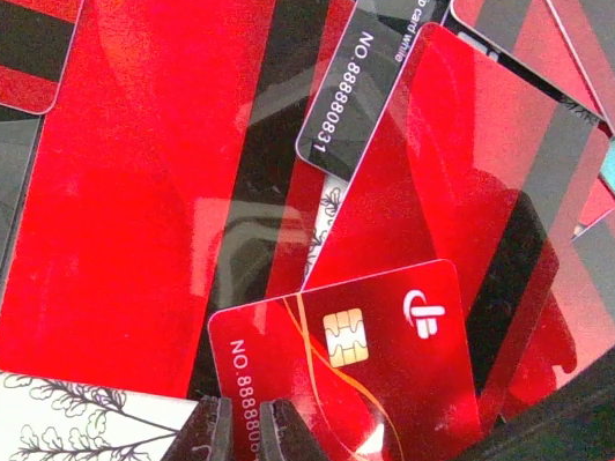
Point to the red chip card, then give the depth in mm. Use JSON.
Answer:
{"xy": [347, 364], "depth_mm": 103}

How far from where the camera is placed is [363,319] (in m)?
0.104

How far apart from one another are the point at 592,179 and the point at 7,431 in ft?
0.445

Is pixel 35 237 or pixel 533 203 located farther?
pixel 533 203

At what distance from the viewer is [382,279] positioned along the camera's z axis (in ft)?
0.347

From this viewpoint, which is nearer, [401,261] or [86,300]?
[86,300]

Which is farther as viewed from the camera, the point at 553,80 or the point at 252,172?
the point at 553,80

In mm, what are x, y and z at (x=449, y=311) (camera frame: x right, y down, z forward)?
(30, 17, 112)

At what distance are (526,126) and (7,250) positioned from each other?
111mm

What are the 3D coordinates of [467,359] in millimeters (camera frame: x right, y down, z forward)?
(34, 28, 113)

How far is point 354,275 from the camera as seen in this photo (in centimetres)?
10.4

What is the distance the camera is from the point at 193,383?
9.3 centimetres

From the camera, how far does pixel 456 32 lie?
0.113 metres

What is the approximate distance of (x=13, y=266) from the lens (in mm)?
81

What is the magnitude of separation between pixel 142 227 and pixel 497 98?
8.1 centimetres

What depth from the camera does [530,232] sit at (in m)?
0.120

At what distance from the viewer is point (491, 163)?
4.56 inches

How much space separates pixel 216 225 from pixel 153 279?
16 millimetres
